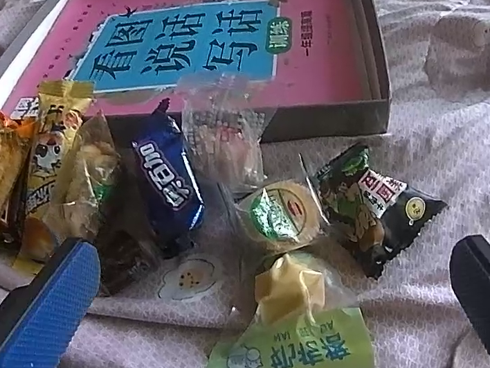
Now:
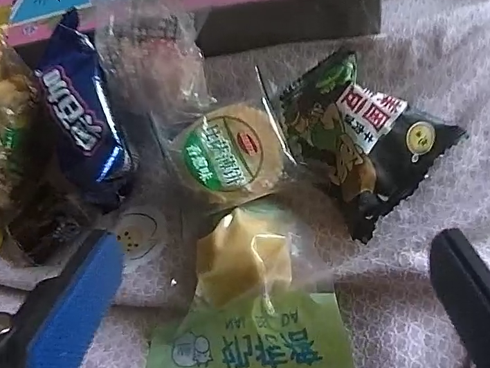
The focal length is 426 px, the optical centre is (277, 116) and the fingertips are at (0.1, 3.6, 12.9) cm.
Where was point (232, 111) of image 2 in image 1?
[284, 185]
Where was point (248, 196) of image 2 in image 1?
[294, 245]
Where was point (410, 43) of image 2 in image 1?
[408, 140]
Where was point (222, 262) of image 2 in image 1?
[278, 289]
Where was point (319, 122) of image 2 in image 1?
[344, 195]
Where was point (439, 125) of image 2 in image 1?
[428, 200]
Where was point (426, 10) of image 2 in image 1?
[420, 114]
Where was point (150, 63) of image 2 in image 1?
[225, 146]
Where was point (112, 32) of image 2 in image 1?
[197, 120]
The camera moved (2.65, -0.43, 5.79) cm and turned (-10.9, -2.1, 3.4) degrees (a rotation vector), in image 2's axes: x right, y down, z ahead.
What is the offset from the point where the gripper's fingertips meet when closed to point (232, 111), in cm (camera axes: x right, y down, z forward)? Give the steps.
Match in image 1: (284, 185)
Lens distortion: small
Without the rotation = (284, 185) rotated by (10.9, 2.1, -3.4) degrees = (301, 102)
Disparity in x = 301 − 232 = 69 px
Pixels from centre = 301 − 277 = 24 px
Depth = (focal length × move right − pixels from centre × move ahead) / disparity = (426 × 2.65 − 24 × 5.79) / 69 = (1128.9 − 138.96) / 69 = 989.94 / 69 = 14.3 cm
Right of the camera = (x − centre x) × depth / focal length = (232 − 277) × 14.3 / 426 = -1.5 cm
Down from the camera = (y − centre y) × depth / focal length = (111 − 116) × 14.3 / 426 = -0.2 cm
From the fingertips = (right, down, depth) − fingertips = (-1.5, -0.2, 14.3) − (0.1, 3.6, 12.9) = (-1.6, -3.8, 1.4) cm
Between the fingers? no
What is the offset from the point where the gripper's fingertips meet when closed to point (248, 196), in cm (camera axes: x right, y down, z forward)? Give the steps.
Match in image 1: (294, 245)
Lens distortion: small
Without the rotation = (294, 245) rotated by (10.9, 2.1, -3.4) degrees = (314, 159)
Disparity in x = 314 − 248 = 66 px
Pixels from centre = 314 − 277 = 37 px
Depth = (focal length × move right − pixels from centre × move ahead) / disparity = (426 × 2.65 − 37 × 5.79) / 66 = (1128.9 − 214.23) / 66 = 914.67 / 66 = 13.9 cm
Right of the camera = (x − centre x) × depth / focal length = (248 − 277) × 13.9 / 426 = -0.9 cm
Down from the camera = (y − centre y) × depth / focal length = (196 − 116) × 13.9 / 426 = 2.6 cm
From the fingertips = (right, down, depth) − fingertips = (-0.9, 2.6, 13.9) − (0.1, 3.6, 12.9) = (-1.0, -1.0, 1.0) cm
Between the fingers? maybe
